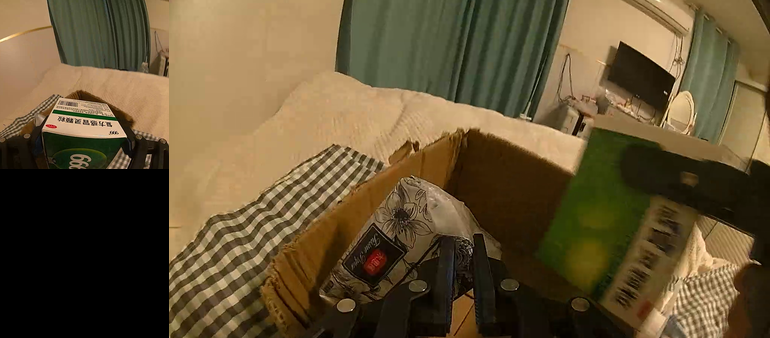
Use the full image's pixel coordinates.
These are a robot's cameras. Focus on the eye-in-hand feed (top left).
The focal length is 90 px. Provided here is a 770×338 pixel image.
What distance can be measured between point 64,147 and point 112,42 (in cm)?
224.8

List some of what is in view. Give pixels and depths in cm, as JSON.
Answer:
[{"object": "cream blanket", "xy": [144, 93], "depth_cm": 35.5}, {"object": "cardboard box", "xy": [122, 113], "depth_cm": 20.5}]

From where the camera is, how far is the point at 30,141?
6.0 centimetres

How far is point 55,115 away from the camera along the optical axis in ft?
0.295

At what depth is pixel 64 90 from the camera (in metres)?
0.536

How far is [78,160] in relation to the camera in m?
0.075

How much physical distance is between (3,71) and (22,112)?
398mm

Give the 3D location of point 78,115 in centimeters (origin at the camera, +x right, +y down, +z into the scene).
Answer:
(-0.6, 3.3, 9.7)

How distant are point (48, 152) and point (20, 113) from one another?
20.37 inches

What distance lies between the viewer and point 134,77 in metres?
0.471

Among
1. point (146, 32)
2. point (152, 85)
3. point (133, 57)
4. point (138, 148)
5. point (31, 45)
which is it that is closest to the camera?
point (138, 148)

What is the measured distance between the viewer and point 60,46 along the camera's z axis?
0.936 metres

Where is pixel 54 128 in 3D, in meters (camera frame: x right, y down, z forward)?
(-0.026, 0.037, 0.070)

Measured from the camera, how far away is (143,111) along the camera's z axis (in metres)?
0.305

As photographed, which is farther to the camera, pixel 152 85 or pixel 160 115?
pixel 152 85

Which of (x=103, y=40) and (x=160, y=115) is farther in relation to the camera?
(x=103, y=40)

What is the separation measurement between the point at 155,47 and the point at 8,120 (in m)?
2.412

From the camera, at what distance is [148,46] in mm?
1519
